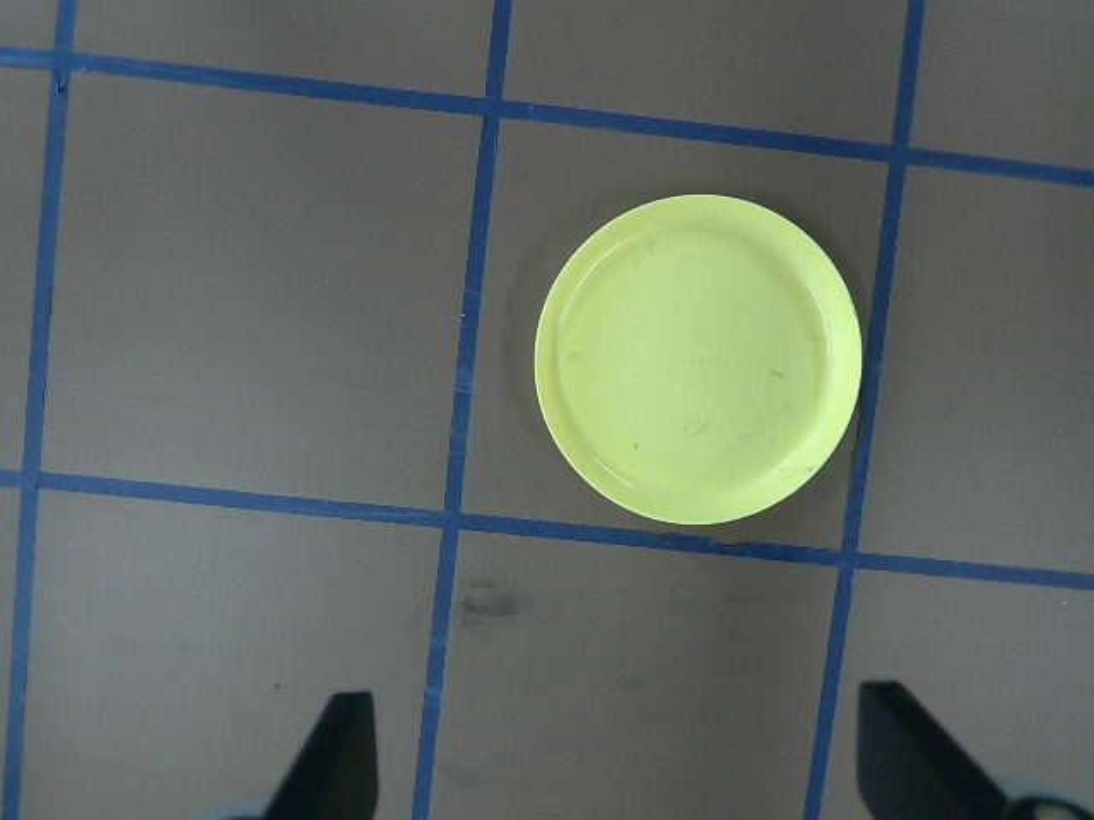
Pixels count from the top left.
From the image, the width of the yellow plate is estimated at 7.3 inches.
